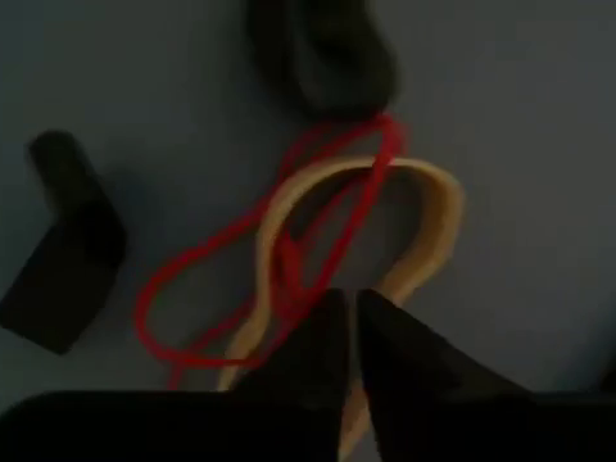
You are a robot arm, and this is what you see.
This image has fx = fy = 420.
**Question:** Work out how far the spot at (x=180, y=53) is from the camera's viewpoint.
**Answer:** around 109 mm

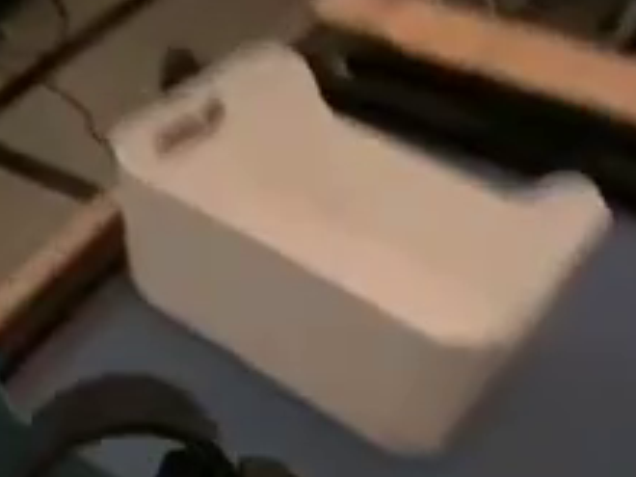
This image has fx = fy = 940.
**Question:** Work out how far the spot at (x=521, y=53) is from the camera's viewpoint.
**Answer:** around 704 mm

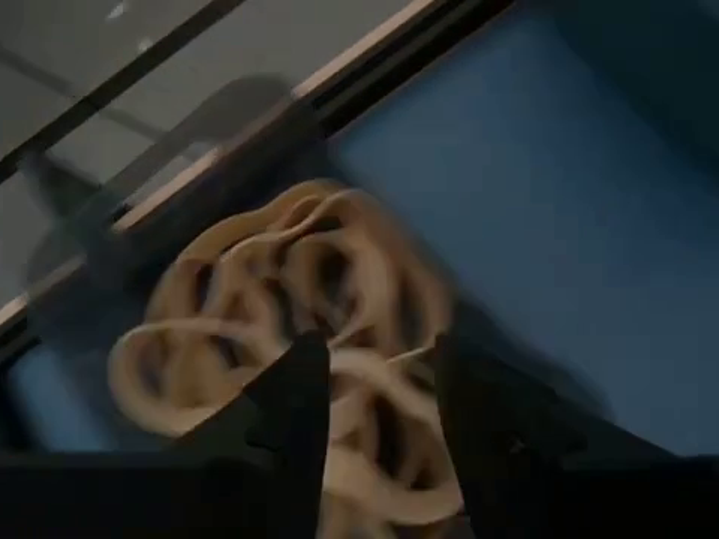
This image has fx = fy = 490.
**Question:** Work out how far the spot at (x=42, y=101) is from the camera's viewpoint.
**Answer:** around 1423 mm

